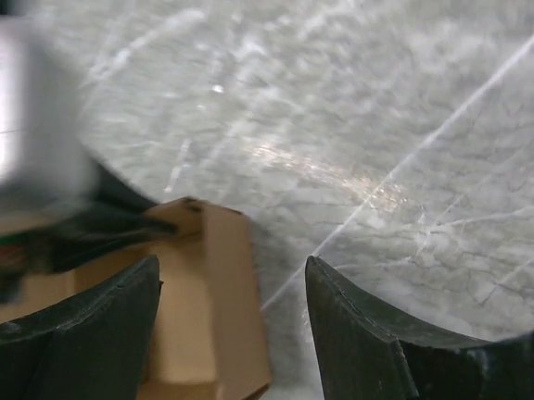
Fingertips: closer than 2.1 inches to the box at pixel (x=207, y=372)? Return a boolean.
Answer: False
